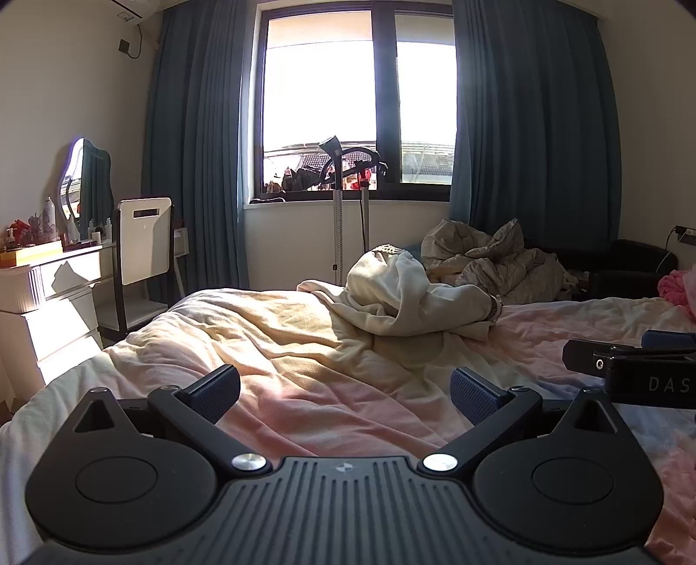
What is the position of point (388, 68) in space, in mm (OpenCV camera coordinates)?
(271, -1384, 1666)

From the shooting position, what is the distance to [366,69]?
5.641 ft

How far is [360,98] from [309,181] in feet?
2.087

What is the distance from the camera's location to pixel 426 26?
5.178 feet

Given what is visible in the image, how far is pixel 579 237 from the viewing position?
64.51 inches

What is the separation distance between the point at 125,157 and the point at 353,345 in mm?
1919

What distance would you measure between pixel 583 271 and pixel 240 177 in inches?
84.54

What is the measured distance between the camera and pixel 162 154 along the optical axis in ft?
5.505

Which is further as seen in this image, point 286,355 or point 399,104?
point 399,104

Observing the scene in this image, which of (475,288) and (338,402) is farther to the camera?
(475,288)

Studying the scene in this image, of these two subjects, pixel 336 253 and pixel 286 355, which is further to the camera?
pixel 336 253

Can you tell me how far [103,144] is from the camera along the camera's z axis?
1.302 metres

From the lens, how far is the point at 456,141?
1.605 meters

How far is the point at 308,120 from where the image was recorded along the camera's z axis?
1.872m

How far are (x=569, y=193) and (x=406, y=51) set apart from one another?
135.3cm

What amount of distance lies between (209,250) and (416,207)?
48.02 inches

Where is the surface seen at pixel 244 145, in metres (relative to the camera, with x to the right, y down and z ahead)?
(-0.596, -0.865, 1.737)

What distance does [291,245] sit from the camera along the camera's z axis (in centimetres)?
184.0

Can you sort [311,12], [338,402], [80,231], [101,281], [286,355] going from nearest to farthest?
[338,402] → [286,355] → [101,281] → [80,231] → [311,12]

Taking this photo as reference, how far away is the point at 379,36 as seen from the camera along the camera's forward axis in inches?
63.21

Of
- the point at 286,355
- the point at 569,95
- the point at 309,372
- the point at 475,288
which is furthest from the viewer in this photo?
the point at 569,95

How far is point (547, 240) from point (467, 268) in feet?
2.631

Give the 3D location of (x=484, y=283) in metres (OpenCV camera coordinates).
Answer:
(0.569, -0.030, 1.240)
